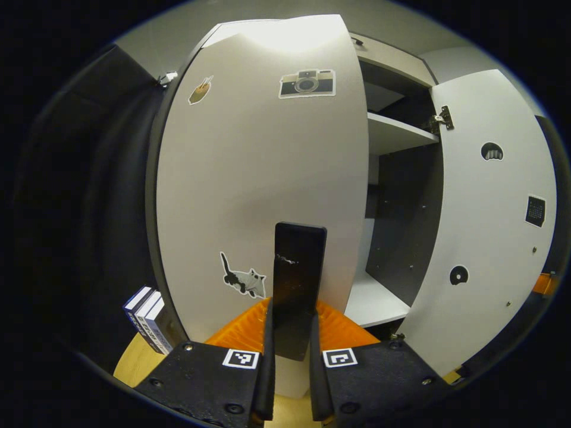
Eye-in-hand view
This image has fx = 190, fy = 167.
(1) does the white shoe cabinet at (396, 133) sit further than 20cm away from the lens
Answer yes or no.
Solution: yes
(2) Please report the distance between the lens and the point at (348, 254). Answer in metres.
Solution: The depth is 0.136m.
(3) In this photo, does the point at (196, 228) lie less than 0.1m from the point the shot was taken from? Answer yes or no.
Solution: no
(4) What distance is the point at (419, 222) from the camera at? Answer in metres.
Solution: That's 0.360m.
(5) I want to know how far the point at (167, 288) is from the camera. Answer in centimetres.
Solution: Approximately 23.4cm.
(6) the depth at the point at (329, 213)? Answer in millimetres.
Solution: 140mm or so.
